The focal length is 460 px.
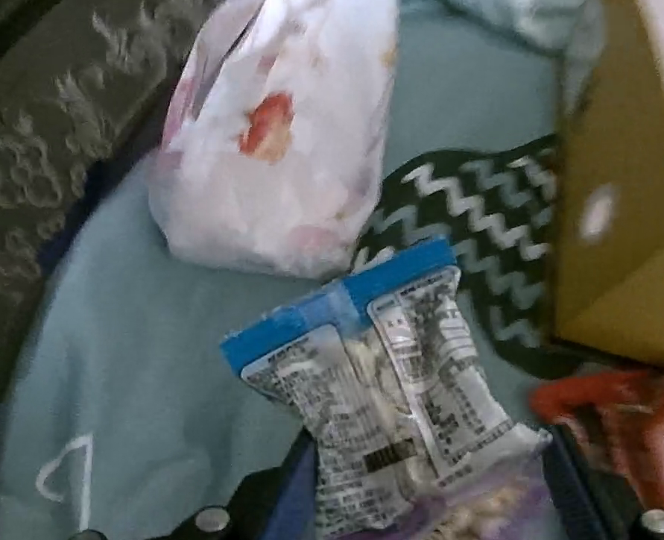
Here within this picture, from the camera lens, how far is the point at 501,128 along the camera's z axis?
9.92 inches

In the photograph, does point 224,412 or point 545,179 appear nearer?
point 224,412

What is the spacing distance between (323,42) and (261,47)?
5.5 centimetres

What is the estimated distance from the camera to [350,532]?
106 millimetres

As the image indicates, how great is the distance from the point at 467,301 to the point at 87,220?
0.588 feet

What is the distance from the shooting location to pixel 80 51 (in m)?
0.171

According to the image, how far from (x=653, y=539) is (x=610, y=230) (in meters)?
0.119

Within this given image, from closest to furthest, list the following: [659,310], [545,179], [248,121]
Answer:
[659,310], [248,121], [545,179]

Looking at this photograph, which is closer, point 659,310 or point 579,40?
point 659,310

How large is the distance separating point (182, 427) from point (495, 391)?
0.452ft

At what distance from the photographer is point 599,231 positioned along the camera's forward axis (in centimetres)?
15.3

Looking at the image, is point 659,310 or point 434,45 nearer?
point 659,310

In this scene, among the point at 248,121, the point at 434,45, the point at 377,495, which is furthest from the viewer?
the point at 434,45

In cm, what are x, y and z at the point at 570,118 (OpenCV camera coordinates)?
(13.2, -9.2, 22.9)

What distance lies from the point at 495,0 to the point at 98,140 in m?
0.264

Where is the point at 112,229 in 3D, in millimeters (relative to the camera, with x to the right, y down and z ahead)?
(-103, -20, 195)

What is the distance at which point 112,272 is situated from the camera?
0.191 metres

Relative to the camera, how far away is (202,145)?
168 millimetres

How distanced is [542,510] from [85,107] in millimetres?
268

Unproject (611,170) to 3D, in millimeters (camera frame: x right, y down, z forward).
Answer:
(107, -42, 153)

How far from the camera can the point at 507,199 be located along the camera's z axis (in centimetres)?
23.0

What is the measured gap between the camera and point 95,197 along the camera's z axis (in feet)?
0.613

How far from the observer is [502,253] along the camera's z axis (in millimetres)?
218
